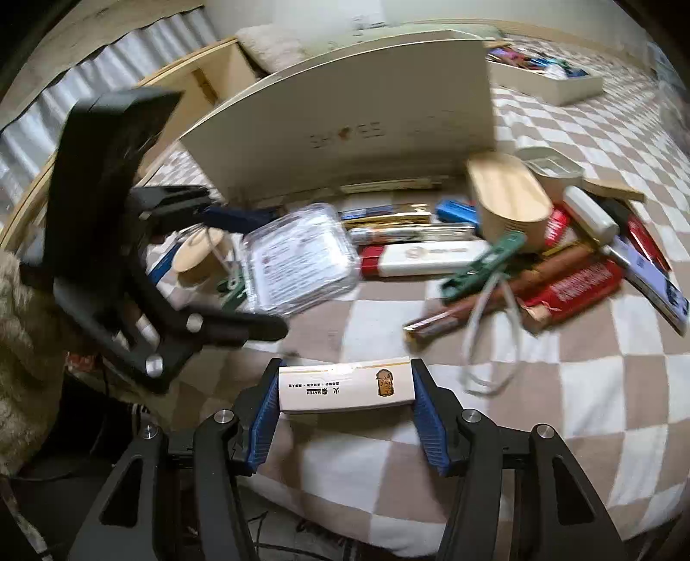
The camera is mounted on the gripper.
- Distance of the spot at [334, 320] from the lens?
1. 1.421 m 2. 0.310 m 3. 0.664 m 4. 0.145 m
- 4
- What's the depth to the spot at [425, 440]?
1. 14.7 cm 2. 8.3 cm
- 2
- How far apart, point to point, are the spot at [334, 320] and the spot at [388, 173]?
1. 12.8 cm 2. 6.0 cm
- 1
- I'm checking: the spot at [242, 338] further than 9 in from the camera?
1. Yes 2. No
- 2
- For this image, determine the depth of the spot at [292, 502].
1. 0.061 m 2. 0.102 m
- 2
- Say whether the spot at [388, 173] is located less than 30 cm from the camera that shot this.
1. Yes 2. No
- 1
